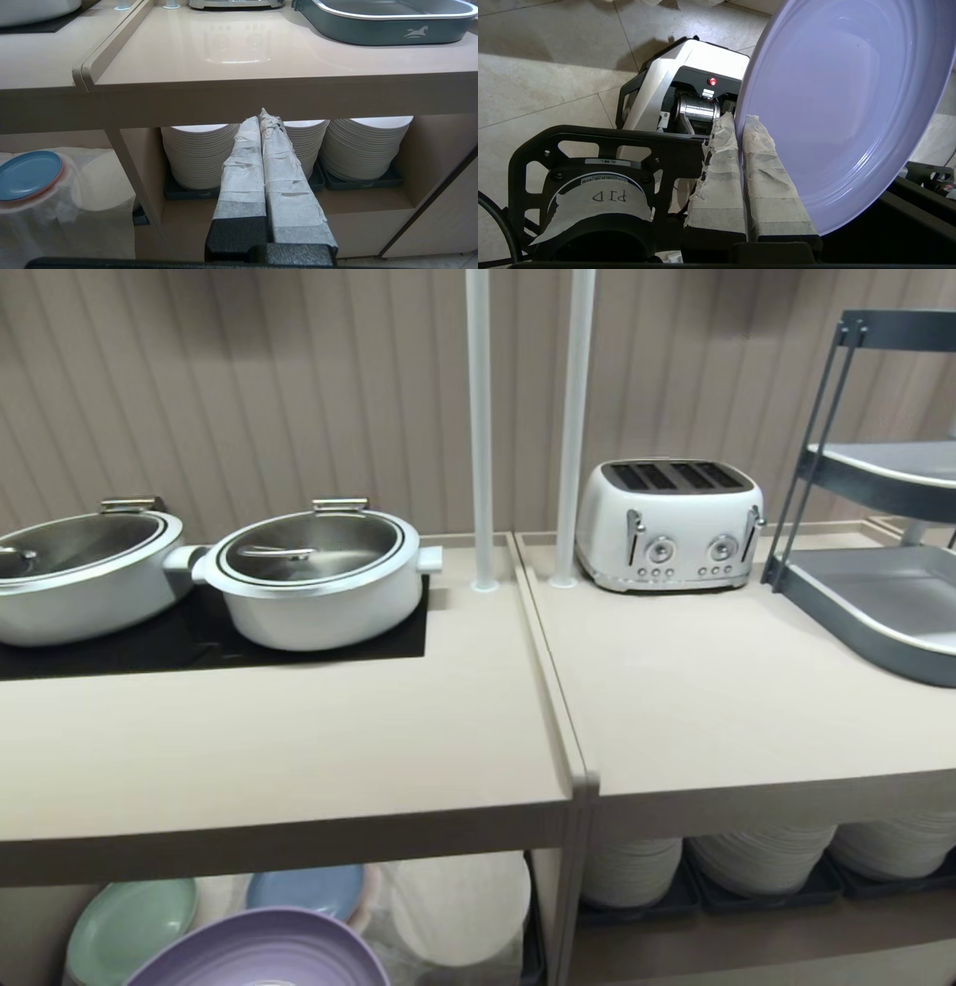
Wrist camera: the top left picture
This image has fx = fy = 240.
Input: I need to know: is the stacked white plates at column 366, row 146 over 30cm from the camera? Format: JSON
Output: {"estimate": true}
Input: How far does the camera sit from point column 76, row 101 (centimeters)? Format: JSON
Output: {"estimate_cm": 41.0}
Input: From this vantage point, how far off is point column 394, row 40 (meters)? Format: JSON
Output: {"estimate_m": 0.500}
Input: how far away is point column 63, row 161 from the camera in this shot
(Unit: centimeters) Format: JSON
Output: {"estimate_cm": 79.7}
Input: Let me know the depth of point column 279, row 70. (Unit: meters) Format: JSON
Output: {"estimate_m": 0.421}
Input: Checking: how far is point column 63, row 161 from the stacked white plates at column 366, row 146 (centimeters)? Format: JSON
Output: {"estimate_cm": 96.7}
